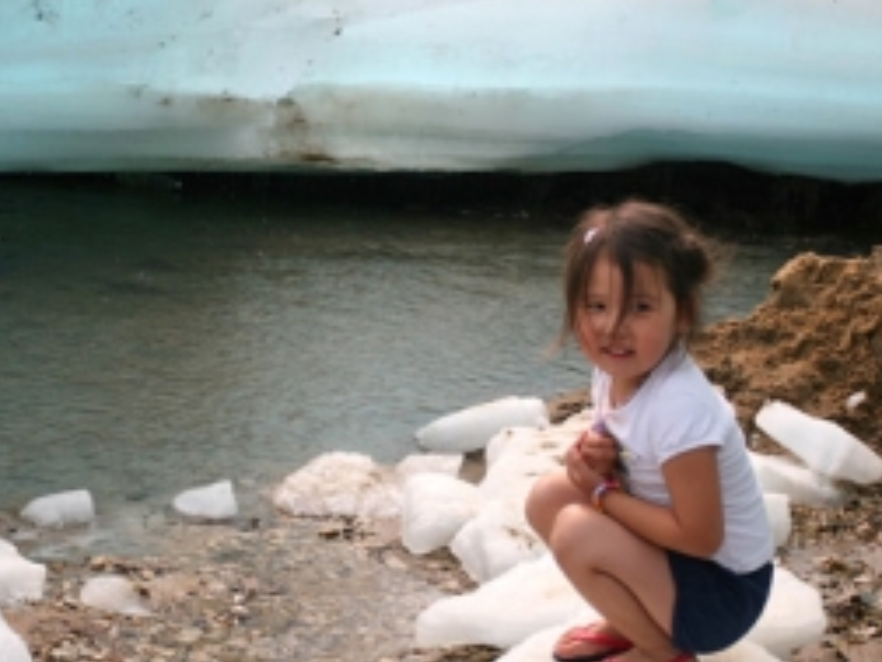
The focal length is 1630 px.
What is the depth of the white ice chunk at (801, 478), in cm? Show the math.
Edge pixels: (750, 454), (842, 501)
Actual size ≈ 19.5 cm
Size in pixels = √((842 - 750)² + (501 - 454)²) = 103 px
Distance from the camera = focal length × actual size / size in pixels = 1630 × 19.5 / 103 = 308.6 cm
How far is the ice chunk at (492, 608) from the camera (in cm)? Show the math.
Edge pixels: (415, 646), (570, 583)
Actual size ≈ 23.9 cm
Size in pixels = √((570 - 415)² + (646 - 583)²) = 167 px
Distance from the camera = focal length × actual size / size in pixels = 1630 × 23.9 / 167 = 233.3 cm
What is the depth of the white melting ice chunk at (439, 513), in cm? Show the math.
Edge pixels: (429, 472), (429, 553)
Actual size ≈ 14.4 cm
Size in pixels = 553 - 472 = 81 px
Distance from the camera = focal length × actual size / size in pixels = 1630 × 14.4 / 81 = 289.8 cm
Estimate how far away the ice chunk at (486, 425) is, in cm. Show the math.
Edge pixels: (417, 445), (546, 406)
Actual size ≈ 29.1 cm
Size in pixels = √((546 - 417)² + (445 - 406)²) = 135 px
Distance from the camera = focal length × actual size / size in pixels = 1630 × 29.1 / 135 = 351.4 cm
